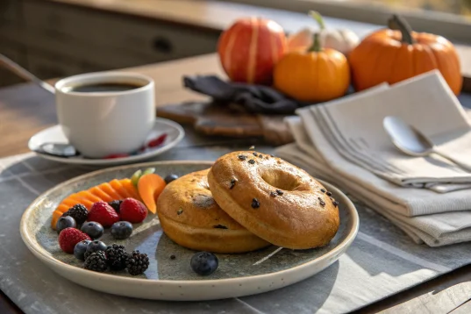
At its longest, the white saucer located at (x=142, y=156) measures roughly sixteen centimetres.
At its longest, the small orange pumpkin located at (x=403, y=57) measures roughly twelve centimetres.
A ruler laid along the bagel located at (x=274, y=200) would read about eleven centimetres.
Out of the white saucer located at (x=142, y=156) and the folded napkin located at (x=243, y=95), closest to the camera is the white saucer.
Between the white ceramic plate located at (x=162, y=248) and the small orange pumpkin located at (x=403, y=57), the one closer to the camera is the white ceramic plate.
